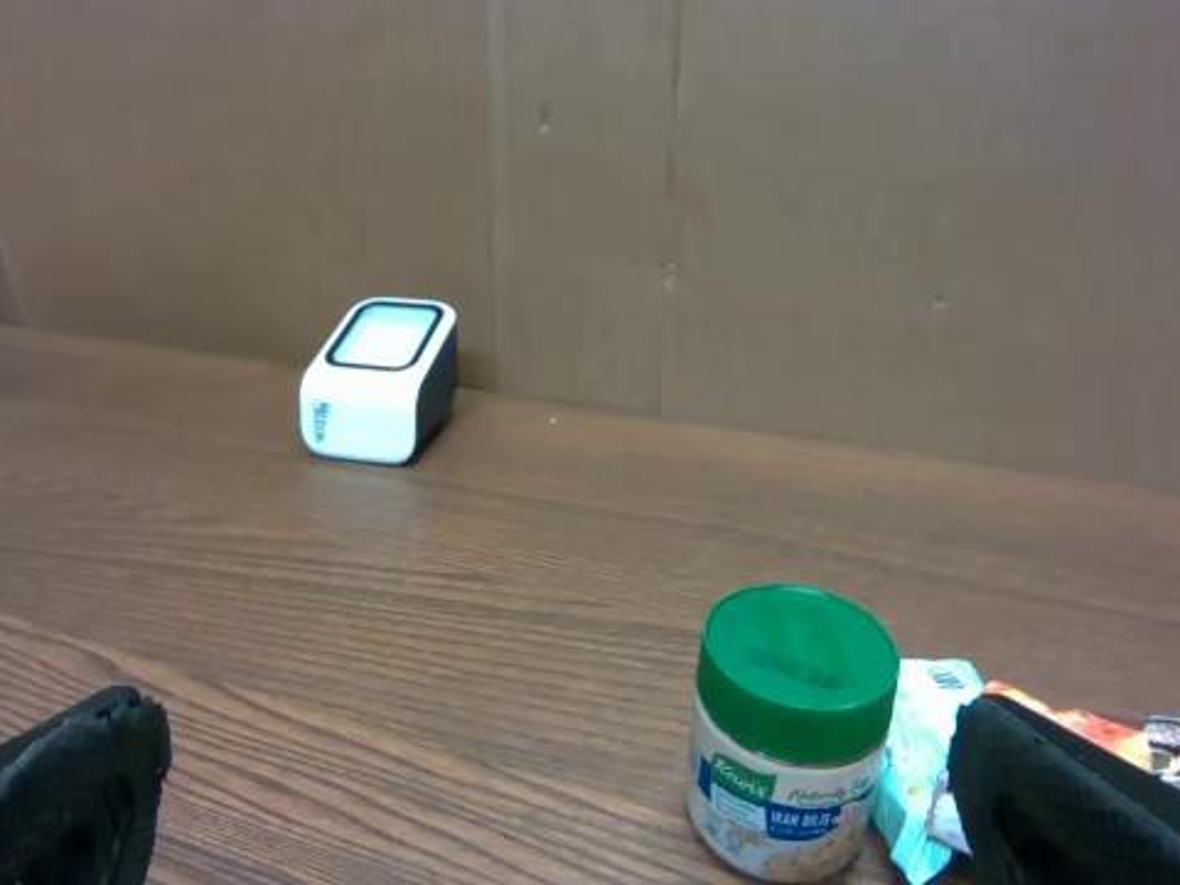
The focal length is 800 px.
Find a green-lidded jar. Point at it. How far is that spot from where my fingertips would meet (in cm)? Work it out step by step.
Where the fingertips would meet: at (574, 732), depth ≈ 9.5 cm
Green-lidded jar: at (790, 733), depth ≈ 24.7 cm
Ahead = object depth − fingertip depth = 24.7 − 9.5 = 15.2 cm
Right of the fingertips ≈ 6.7 cm
Down from the fingertips ≈ 5.7 cm
Distance = √(ahead² + right² + down²) = √(15.2² + 6.7² + 5.7²) = 17.6 cm
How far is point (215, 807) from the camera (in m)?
0.304
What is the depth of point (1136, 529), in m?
0.490
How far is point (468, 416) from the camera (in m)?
0.648
